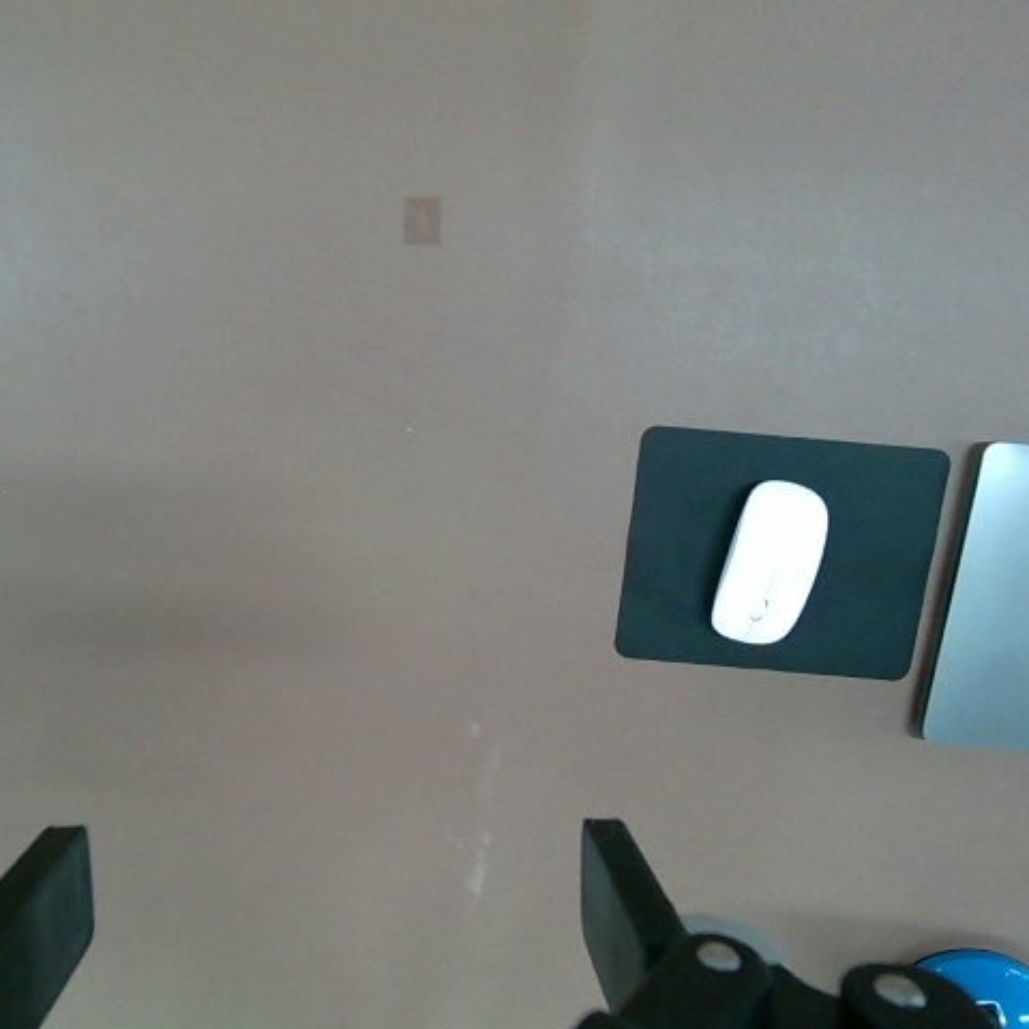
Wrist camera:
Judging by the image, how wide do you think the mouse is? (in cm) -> 5.8 centimeters
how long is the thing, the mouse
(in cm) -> 10.9 centimeters
